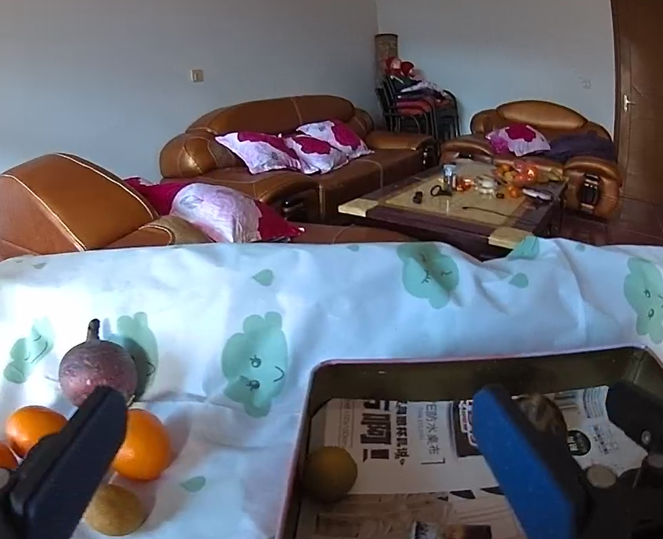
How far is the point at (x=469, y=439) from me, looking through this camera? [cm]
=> Its depth is about 20.3 centimeters.
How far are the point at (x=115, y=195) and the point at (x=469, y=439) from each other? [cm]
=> It's about 115.8 centimeters.
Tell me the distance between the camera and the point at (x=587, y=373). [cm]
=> 20.5 centimeters or so.
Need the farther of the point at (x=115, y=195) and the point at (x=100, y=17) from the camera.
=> The point at (x=100, y=17), I'd say.
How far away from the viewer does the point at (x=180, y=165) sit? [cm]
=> Roughly 234.4 centimeters.
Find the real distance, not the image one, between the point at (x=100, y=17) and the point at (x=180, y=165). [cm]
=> I get 110.0 centimeters.
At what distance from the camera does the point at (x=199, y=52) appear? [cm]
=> It's roughly 250.8 centimeters from the lens.
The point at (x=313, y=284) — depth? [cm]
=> It's 26.8 centimeters away.
